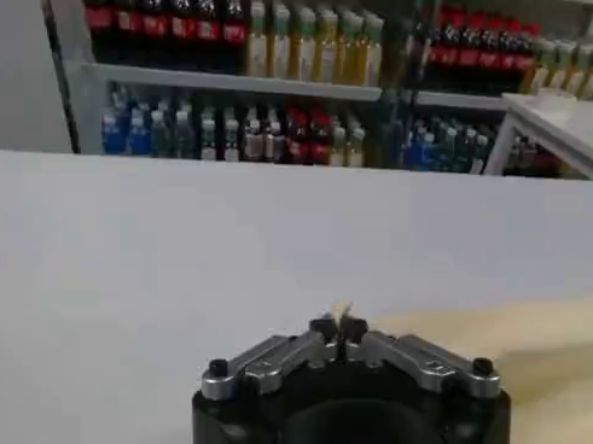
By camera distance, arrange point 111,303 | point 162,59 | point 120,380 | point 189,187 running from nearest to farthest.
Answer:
point 120,380
point 111,303
point 189,187
point 162,59

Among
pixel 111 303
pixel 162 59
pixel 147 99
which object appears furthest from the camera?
pixel 147 99

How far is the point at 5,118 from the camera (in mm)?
1732

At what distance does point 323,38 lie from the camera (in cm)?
121.0

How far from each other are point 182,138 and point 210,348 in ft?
3.559

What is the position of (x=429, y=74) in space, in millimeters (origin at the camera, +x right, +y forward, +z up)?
(446, 1318, 495)

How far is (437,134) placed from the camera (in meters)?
1.438

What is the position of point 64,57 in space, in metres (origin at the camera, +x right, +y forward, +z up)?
(-0.596, 1.051, 0.424)

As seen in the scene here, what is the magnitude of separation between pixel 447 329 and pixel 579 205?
403 millimetres

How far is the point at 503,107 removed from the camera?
1357 mm

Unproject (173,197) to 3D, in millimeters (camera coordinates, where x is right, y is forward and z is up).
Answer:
(-141, 466, 28)

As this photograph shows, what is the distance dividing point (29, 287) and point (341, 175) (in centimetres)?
38.0

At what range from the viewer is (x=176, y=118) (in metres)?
1.244

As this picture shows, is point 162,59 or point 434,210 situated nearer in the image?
point 434,210

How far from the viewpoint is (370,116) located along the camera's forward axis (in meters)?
1.403

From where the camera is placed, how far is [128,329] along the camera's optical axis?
30.2cm

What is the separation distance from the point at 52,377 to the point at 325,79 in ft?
3.820

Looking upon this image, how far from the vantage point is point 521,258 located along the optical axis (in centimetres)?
44.2

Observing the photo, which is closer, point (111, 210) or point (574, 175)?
point (111, 210)

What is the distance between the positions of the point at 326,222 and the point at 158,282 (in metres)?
0.197

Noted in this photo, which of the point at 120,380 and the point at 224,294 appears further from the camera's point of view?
the point at 224,294

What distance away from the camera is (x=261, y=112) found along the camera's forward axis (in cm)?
140.2

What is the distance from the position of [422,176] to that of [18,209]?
19.97 inches
